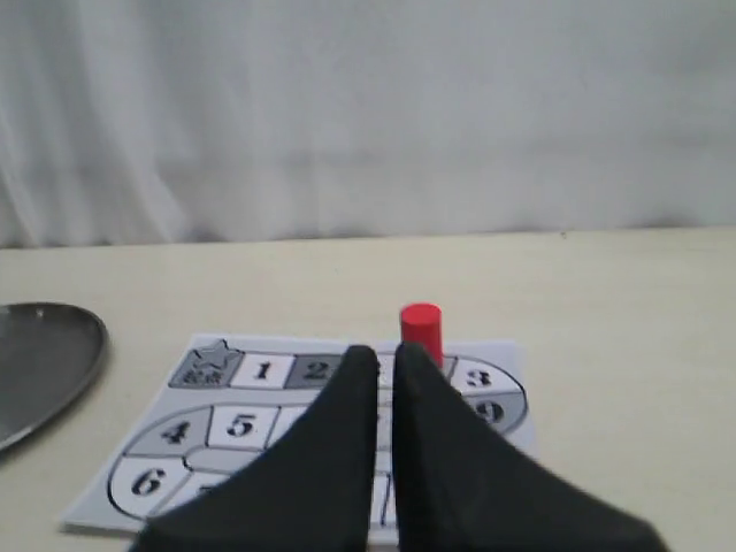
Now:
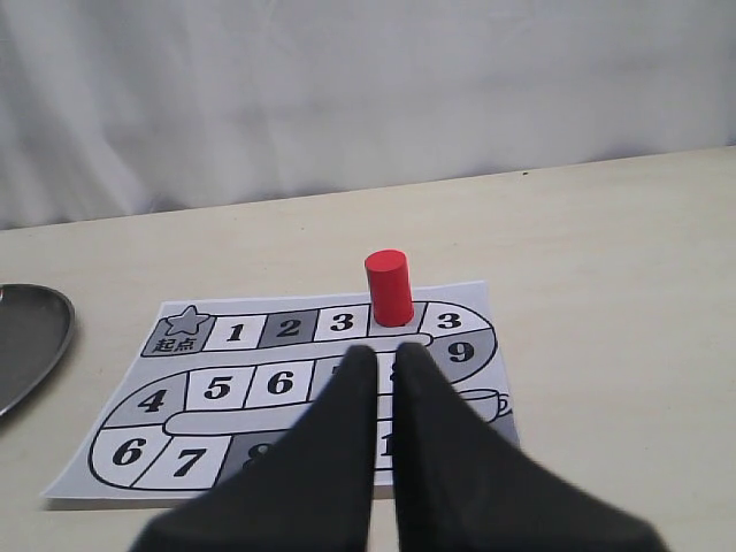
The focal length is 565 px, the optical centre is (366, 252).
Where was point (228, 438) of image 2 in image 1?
hidden
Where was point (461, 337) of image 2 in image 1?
[491, 397]
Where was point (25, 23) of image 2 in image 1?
[94, 56]
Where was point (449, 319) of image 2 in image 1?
[479, 377]
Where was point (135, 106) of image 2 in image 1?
[187, 141]
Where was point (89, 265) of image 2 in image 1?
[126, 289]
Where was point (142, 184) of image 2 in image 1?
[184, 215]
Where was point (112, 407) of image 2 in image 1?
[134, 435]
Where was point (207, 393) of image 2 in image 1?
[230, 430]
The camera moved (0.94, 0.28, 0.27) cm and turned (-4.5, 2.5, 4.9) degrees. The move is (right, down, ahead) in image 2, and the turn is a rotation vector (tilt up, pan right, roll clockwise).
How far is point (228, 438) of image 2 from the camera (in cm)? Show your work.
Match in image 1: hidden, so can't triangulate
Depth ≈ 38.3 cm
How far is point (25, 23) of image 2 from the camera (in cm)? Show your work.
Match in image 1: (94, 56)
Lens distortion: small
With the camera's turn undone = (94, 56) rotated by (4.5, -2.5, -4.9) degrees = (35, 26)
Parallax in x = 35 − 25 = 10 px
Pixels from centre = 35 − 366 = -331 px
Depth = (focal length × move right − pixels from centre × move ahead) ÷ parallax = (565 × 0.94 − (-331) × 0.27) ÷ 10 = (531.1 − (-89.37)) ÷ 10 = 620.47 ÷ 10 = 62.0 cm
